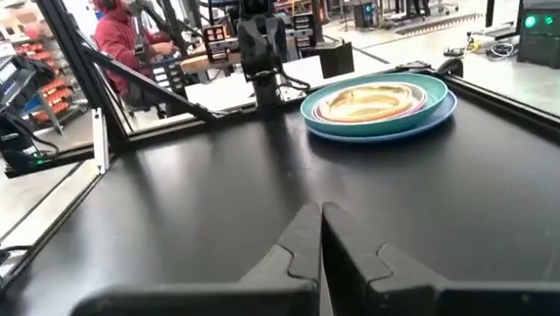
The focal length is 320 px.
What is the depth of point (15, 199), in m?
0.598
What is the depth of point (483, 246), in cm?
28.2
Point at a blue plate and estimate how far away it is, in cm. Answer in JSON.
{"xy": [397, 124], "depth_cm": 46.7}
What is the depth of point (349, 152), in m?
0.479
